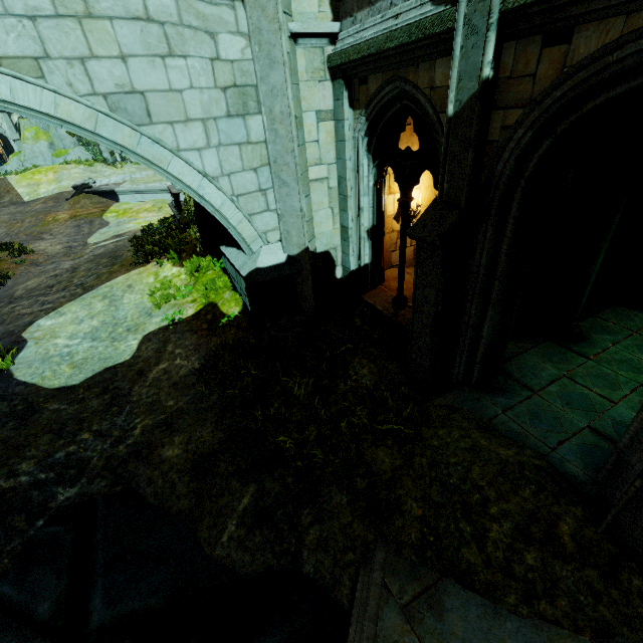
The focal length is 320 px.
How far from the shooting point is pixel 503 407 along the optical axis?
536 cm

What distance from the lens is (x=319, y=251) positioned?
24.4 feet

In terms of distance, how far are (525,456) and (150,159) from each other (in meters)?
7.41

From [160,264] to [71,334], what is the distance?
10.5 feet

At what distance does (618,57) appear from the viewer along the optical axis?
2.71 metres

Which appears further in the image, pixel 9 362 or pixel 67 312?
pixel 67 312

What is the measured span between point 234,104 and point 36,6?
8.61 feet

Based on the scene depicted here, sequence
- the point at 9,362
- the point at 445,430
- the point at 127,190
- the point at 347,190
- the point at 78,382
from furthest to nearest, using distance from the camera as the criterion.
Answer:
the point at 127,190 > the point at 9,362 > the point at 78,382 > the point at 347,190 > the point at 445,430

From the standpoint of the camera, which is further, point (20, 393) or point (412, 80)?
point (20, 393)

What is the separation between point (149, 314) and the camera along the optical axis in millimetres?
9078

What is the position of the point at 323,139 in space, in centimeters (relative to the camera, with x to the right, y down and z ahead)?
(3, -359, 633)

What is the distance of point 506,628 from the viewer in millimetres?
3275

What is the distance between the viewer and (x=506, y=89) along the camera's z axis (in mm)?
3516

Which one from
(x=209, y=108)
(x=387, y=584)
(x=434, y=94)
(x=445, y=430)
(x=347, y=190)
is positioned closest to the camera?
(x=387, y=584)

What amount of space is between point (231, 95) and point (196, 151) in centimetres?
111

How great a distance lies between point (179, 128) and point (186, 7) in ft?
5.25

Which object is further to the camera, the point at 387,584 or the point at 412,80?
the point at 412,80

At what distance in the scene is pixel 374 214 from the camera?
6.87m

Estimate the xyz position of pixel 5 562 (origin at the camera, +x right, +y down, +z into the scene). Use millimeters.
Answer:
(-4396, 3348, 4473)

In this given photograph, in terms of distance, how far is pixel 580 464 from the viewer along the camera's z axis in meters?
4.46

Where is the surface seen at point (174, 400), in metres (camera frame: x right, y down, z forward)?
(-2.99, 1.60, 6.54)

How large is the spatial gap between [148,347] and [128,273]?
442cm

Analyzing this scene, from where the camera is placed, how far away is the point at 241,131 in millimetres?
5844
